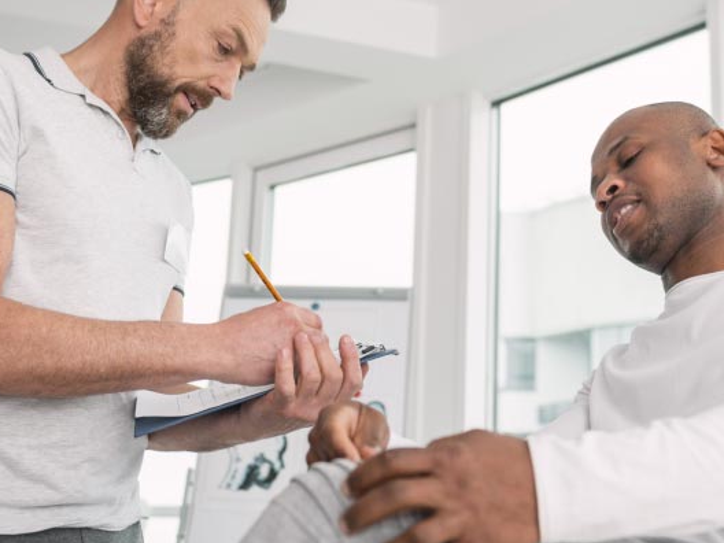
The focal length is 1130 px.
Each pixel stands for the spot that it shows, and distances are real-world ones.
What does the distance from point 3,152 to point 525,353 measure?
2996 mm

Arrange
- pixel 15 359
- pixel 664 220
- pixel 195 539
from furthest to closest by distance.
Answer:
pixel 195 539
pixel 664 220
pixel 15 359

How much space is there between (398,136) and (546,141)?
0.76m

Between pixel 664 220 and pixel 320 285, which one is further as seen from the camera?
pixel 320 285

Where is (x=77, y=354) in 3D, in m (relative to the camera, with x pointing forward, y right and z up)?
(1.30, -0.32, -0.09)

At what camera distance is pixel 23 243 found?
1.45 meters

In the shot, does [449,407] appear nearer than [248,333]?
No

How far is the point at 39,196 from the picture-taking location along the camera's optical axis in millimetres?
1454

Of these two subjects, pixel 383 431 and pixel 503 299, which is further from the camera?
pixel 503 299

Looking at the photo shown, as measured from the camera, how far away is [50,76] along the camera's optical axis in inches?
61.3

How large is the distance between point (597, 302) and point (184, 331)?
2778mm

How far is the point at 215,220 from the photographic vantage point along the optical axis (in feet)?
17.7

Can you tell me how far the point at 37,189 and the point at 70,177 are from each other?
0.15ft

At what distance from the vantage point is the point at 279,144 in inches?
200

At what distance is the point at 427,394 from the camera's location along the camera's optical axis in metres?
4.33

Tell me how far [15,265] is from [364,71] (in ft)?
9.79

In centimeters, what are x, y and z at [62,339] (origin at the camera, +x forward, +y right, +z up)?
(130, -34, -8)

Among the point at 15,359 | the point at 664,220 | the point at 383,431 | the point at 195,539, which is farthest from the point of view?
the point at 195,539

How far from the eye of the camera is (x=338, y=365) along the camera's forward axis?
1.41 metres

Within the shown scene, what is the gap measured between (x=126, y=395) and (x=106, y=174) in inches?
11.8

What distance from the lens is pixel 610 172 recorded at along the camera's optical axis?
1696 millimetres

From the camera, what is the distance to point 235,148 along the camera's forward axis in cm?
519

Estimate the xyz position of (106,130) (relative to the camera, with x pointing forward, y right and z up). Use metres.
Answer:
(1.59, -0.35, 0.19)
